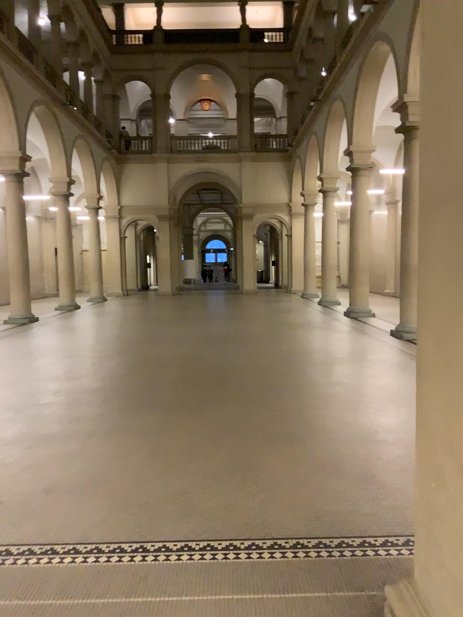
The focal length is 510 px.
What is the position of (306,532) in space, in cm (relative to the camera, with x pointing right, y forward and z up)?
(43, 291, -131)

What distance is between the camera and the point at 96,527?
9.86 ft

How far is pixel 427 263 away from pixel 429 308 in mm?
169

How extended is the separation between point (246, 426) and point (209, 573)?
7.15 ft

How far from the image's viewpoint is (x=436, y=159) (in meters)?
1.79

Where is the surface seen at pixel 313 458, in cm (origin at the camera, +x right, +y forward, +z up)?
(64, 397, -121)

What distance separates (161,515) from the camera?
313cm

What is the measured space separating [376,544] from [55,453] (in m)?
2.63

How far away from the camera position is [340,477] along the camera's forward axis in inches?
143

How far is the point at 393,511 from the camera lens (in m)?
3.14

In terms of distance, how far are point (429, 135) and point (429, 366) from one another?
0.83 metres

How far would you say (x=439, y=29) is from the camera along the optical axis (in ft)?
5.54

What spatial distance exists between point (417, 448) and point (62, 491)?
99.6 inches

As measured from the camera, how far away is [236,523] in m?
3.03

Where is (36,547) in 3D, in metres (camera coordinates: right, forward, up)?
(-1.07, 2.82, -1.35)

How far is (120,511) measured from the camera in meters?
3.20

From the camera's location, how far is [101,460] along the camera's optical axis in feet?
13.2
